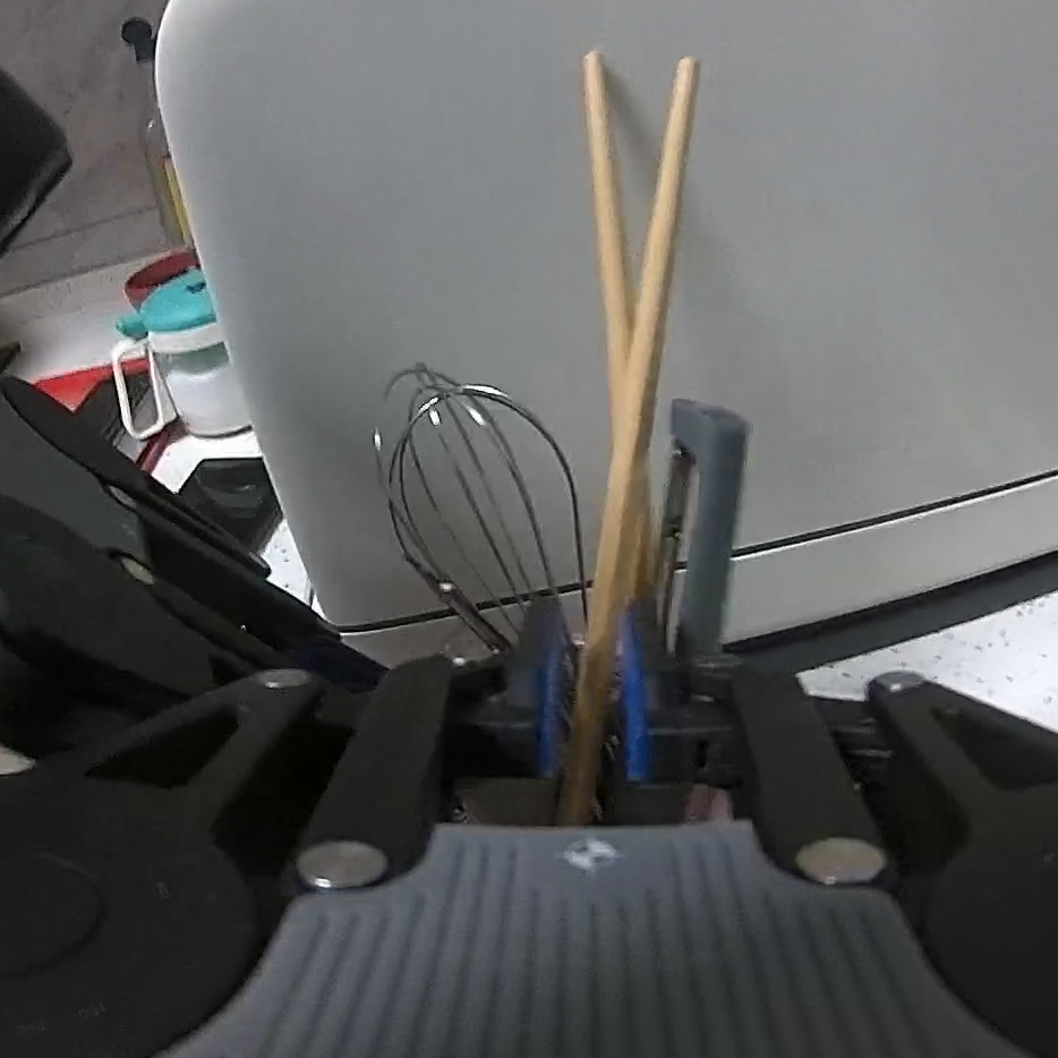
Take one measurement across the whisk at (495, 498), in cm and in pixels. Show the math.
Real span ≈ 5.3 cm
Edge pixels: (392, 524), (573, 479)
Span in pixels = √((573 - 392)² + (524 - 479)²) = 187 px
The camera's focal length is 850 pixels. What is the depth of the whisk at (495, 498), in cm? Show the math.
Depth = focal length × real span / span in pixels = 850 × 5.3 / 187 = 24.1 cm
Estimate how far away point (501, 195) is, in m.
0.19
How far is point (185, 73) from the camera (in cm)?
16.4
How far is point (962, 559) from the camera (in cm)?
28.8
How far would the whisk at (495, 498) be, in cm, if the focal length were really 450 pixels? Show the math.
Depth = focal length × real span / span in pixels = 450 × 5.3 / 187 = 12.8 cm
